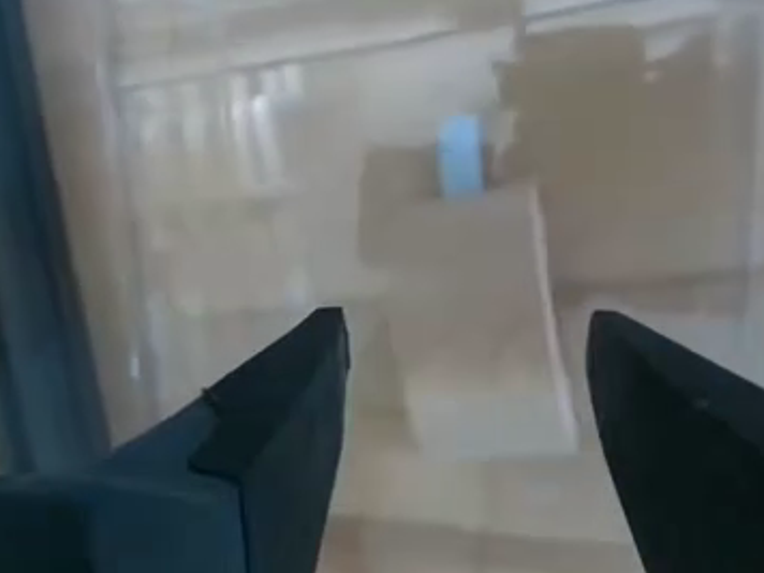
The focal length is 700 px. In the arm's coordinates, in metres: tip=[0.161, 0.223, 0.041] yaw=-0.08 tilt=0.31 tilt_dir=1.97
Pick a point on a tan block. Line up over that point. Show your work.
Tan block: at (483, 314)
Spot straight below the gripper: (476, 298)
Offset right in the picture ≈ 0.001 m
Offset up in the picture ≈ -0.004 m
Picture right, in the arm's axes = (cos(yaw), sin(yaw)) = (cos(-0.08), sin(-0.08)) = (0.997, -0.080)
Picture up, in the arm's axes = (-sin(yaw), cos(yaw)) = (0.080, 0.997)
Move = offset right * picture right + offset up * picture up = 0.001 * (0.997, -0.080) + (-0.004) * (0.080, 0.997) = (0.001, -0.004) m
New position = tip + move = (0.161, 0.223) + (0.001, -0.004) = (0.162, 0.219) m
Length of the move = sqrt(0.001^2 + (-0.004)^2) = 0.004 m
Lined up to begin with (within 0.02 m)? 0.004 < 0.02, so yes
